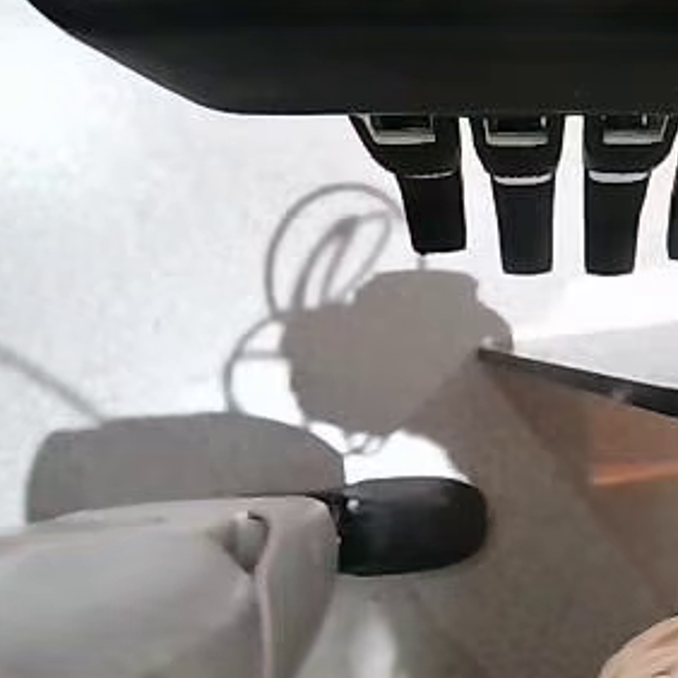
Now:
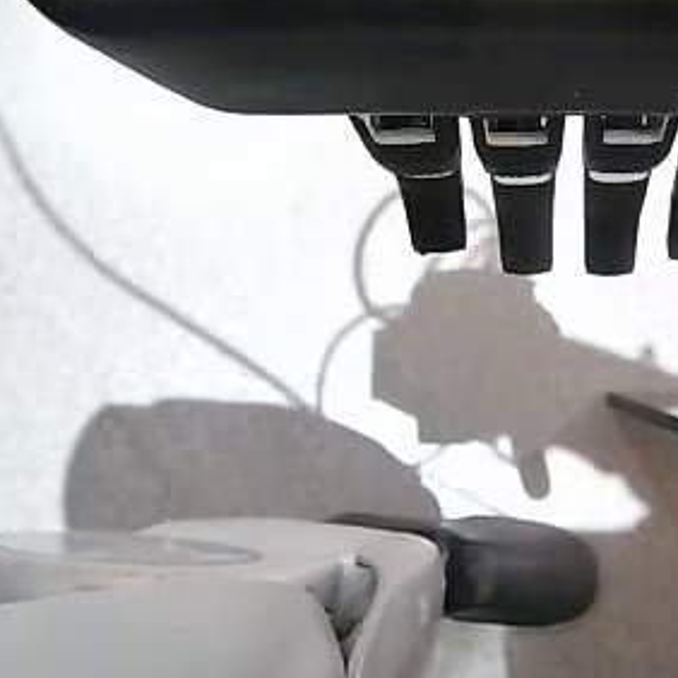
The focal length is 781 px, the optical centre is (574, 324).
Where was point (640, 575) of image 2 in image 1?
[526, 508]
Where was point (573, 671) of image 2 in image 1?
[476, 603]
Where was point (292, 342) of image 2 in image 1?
[160, 344]
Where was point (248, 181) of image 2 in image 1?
[90, 193]
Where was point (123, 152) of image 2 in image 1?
out of view
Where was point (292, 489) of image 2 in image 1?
[182, 481]
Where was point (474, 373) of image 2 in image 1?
[345, 349]
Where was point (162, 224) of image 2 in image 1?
[7, 246]
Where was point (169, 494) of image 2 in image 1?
[60, 504]
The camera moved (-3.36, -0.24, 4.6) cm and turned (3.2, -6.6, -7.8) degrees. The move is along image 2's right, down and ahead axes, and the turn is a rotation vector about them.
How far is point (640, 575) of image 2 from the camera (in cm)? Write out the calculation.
Same point in image 1: (526, 508)
Lens distortion: small
Without the rotation = (526, 508) rotated by (-3.2, 6.6, 7.8) degrees = (588, 552)
Disparity in x = 588 - 640 = -52 px
Pixels from centre = 588 - 574 = 14 px
Depth = (focal length × move right - pixels from centre × move ahead) / disparity = (781 × (-3.36) - 14 × 4.6) / (-52) = (-2624.16 - 64.4) / (-52) = -2688.56 / (-52) = 51.7 cm
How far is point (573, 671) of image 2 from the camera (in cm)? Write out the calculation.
Same point in image 1: (476, 603)
Lens distortion: small
Without the rotation = (476, 603) rotated by (-3.2, 6.6, 7.8) degrees = (525, 640)
Disparity in x = 525 - 573 = -48 px
Pixels from centre = 525 - 574 = -49 px
Depth = (focal length × move right - pixels from centre × move ahead) / disparity = (781 × (-3.36) - (-49) × 4.6) / (-48) = (-2624.16 - (-225.4)) / (-48) = -2398.76 / (-48) = 50.0 cm
